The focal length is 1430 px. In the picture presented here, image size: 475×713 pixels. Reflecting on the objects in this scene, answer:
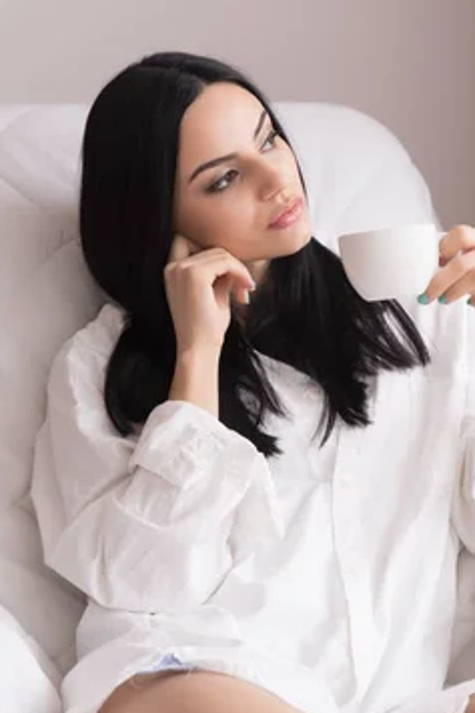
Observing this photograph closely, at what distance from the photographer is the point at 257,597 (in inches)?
58.4

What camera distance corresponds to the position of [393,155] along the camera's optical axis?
1986 mm

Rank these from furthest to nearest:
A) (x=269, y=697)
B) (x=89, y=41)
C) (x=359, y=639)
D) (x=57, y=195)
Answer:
(x=89, y=41) → (x=57, y=195) → (x=359, y=639) → (x=269, y=697)

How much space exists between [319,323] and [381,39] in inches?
34.5

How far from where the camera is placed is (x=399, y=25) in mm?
2401

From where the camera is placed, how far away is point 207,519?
1.41 meters

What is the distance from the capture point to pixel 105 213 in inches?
64.9

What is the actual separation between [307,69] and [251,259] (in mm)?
880

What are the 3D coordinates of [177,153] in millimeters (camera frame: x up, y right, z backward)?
(223, -66, -1581)

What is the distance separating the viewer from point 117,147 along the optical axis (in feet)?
5.33

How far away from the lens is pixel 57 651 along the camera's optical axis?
1.59m

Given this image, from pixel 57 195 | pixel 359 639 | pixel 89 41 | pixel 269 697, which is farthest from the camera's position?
pixel 89 41

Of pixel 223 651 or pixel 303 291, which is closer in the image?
pixel 223 651

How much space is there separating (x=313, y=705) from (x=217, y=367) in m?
0.38

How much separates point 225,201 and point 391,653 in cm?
53

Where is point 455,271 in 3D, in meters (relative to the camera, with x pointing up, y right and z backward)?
(0.09, 0.22, -1.46)

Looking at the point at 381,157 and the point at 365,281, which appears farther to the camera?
the point at 381,157

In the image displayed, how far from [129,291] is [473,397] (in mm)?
431

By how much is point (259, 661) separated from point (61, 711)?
209mm

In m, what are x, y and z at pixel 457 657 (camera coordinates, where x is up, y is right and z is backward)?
(-0.35, 0.26, -1.66)

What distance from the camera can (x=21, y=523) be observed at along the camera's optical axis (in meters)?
1.63

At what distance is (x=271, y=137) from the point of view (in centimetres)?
162
